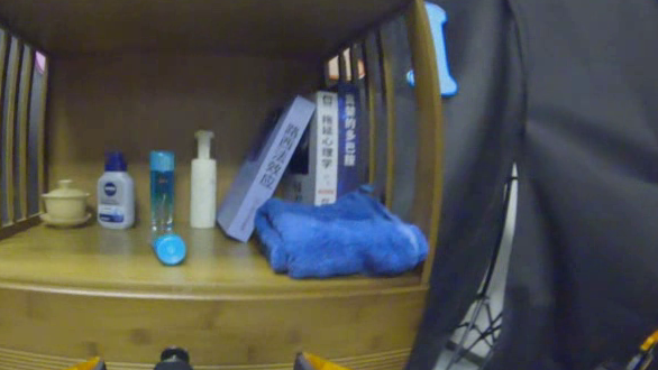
> What distance is the drawer @ (60, 332) from the camera at (centimeters)?
23.2 cm
> Pick the farther one: pixel (48, 260) or pixel (0, 118).
pixel (0, 118)
> As seen in the photo, which lies farther from the camera: pixel (14, 176) or the tabletop @ (81, 261)?
pixel (14, 176)
